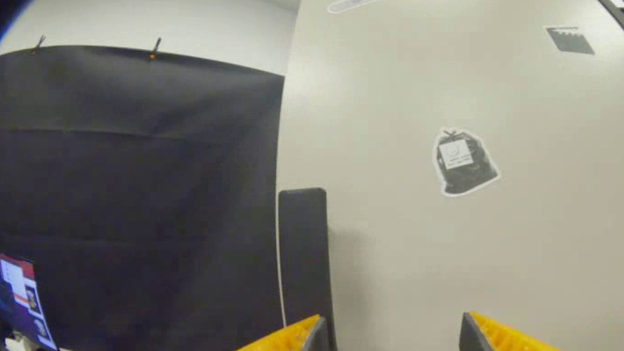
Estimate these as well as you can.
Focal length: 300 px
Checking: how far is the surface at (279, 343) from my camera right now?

Around 11.3 centimeters.

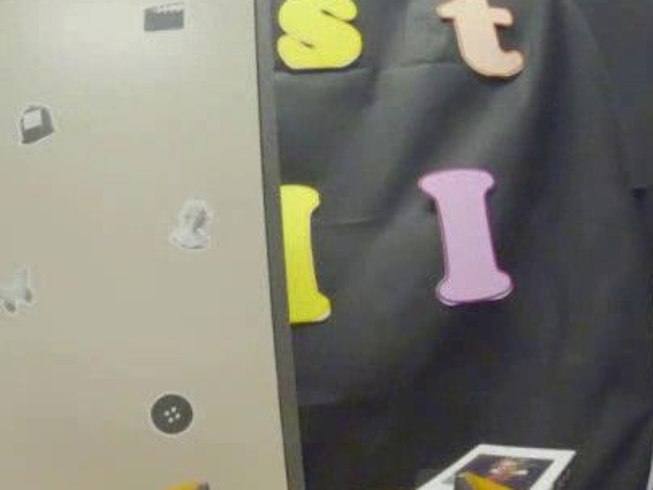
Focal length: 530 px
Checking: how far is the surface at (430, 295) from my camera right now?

Around 93.8 centimeters.

